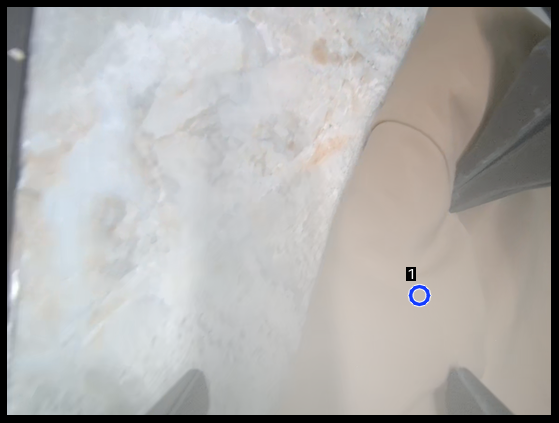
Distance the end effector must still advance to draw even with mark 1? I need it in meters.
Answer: 0.027 metres.
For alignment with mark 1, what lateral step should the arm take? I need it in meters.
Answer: 0.038 metres to the right.
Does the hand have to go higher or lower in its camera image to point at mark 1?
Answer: Up.
